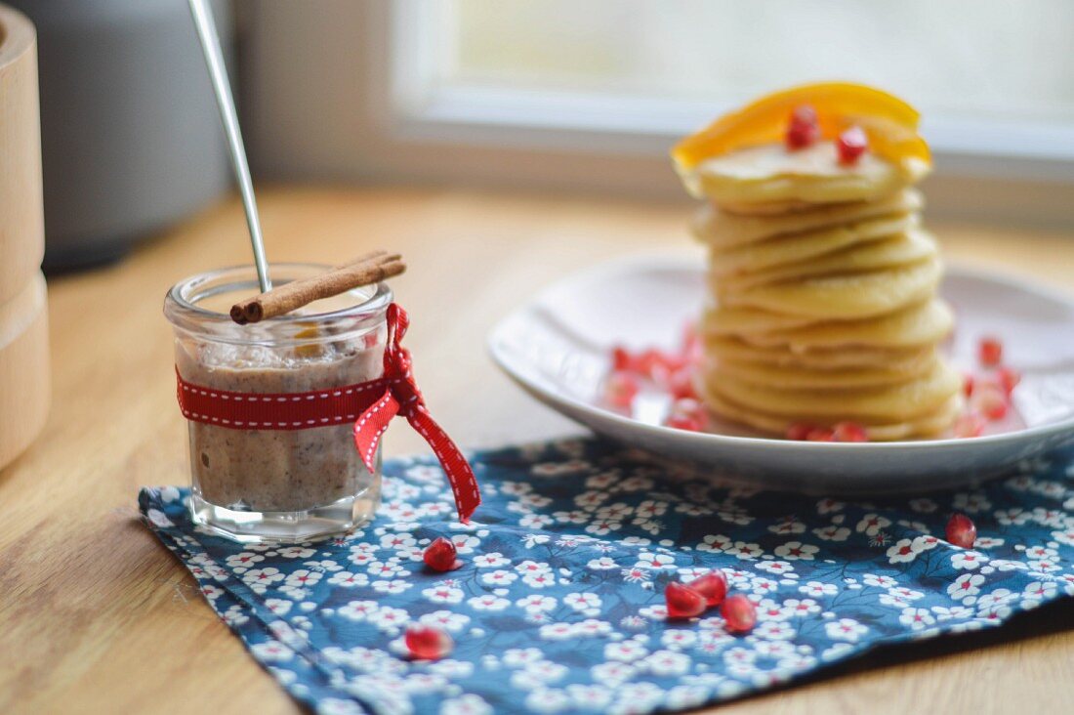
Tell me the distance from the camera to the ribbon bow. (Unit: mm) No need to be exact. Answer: 546 mm
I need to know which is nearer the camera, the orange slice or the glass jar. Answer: the glass jar
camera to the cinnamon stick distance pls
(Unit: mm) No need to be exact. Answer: 525 mm
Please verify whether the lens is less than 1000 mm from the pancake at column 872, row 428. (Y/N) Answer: Y
